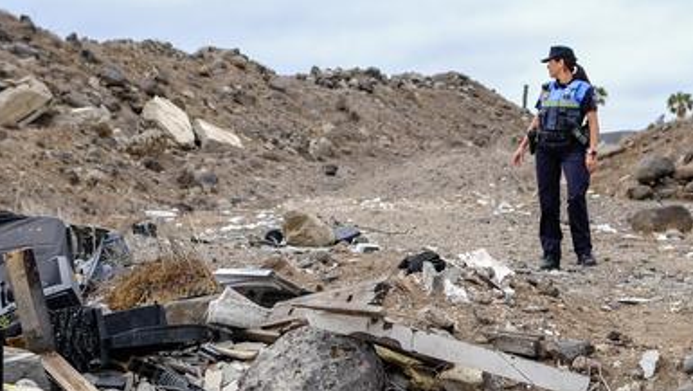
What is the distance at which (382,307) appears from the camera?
190 inches

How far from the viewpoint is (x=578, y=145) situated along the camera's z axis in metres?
7.90

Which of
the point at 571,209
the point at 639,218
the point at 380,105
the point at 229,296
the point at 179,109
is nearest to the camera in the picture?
the point at 229,296

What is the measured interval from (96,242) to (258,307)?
3.16 metres

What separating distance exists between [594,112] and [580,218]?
856 millimetres

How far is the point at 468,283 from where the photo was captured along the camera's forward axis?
242 inches

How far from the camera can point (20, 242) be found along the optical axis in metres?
6.80

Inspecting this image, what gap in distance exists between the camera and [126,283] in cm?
626

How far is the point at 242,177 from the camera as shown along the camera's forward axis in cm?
1841

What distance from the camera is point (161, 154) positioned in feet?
60.2

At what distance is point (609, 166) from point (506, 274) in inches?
523

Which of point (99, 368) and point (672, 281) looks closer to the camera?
point (99, 368)

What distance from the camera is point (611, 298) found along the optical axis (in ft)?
22.2

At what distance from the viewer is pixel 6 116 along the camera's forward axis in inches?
670

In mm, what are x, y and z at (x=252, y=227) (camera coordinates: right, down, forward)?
(-983, 347, 10965)

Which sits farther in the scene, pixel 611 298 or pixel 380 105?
pixel 380 105

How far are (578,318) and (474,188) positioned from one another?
12.0 meters

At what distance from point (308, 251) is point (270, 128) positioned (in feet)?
52.1

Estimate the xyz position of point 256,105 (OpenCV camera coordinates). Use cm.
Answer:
(-218, -219, 2549)

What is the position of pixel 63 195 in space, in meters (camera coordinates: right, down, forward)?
(-3.82, 0.01, 14.24)

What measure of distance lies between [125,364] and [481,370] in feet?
5.45

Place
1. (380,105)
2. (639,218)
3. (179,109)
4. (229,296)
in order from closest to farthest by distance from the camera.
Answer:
1. (229,296)
2. (639,218)
3. (179,109)
4. (380,105)
